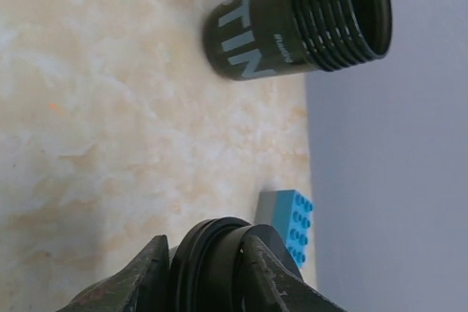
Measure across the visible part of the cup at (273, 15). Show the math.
Real size: about 14.2 cm
Edges: (205, 23), (389, 4)
Size in pixels = sqrt((389 - 205)^2 + (23 - 4)^2) = 185 px
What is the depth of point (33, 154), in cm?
22.9
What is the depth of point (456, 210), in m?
0.43
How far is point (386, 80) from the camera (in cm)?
47.5
